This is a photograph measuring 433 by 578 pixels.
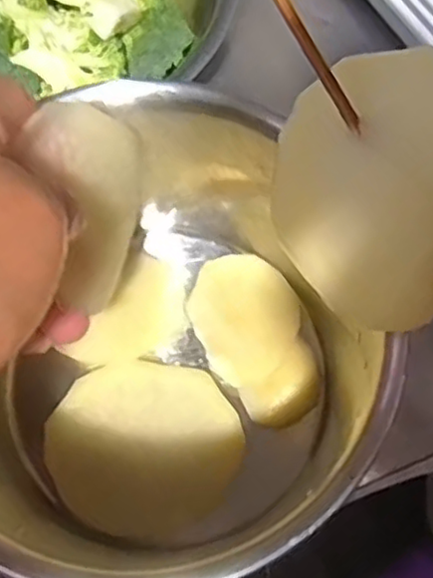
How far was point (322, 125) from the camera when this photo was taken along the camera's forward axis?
0.600ft

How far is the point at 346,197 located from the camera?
0.180 meters

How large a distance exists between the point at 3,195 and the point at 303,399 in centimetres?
17.5

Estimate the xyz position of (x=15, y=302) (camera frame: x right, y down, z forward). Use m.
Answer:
(-0.044, 0.003, 0.149)

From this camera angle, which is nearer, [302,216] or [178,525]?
[302,216]

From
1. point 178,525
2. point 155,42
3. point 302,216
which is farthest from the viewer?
point 155,42

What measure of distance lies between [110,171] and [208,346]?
10.1 cm

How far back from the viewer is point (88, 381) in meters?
0.294

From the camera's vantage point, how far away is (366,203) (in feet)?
0.590

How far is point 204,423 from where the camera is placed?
29.0 centimetres

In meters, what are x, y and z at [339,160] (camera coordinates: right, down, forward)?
(0.033, -0.034, 0.182)

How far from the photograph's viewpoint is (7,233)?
14.9cm

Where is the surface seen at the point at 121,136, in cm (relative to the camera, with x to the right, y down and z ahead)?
(-3.1, -5.1, 22.7)

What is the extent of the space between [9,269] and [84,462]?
15.7cm

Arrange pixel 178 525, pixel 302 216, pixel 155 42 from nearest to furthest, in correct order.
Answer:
pixel 302 216 → pixel 178 525 → pixel 155 42

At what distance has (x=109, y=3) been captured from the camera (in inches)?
12.02

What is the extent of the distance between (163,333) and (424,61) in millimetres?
168

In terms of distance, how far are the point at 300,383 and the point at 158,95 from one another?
0.438 feet

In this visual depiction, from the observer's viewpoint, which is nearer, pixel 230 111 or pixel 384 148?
pixel 384 148

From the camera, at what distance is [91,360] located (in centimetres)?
29.6

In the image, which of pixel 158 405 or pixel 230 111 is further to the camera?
pixel 158 405

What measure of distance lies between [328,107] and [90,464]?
179 mm

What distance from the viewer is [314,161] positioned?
182mm
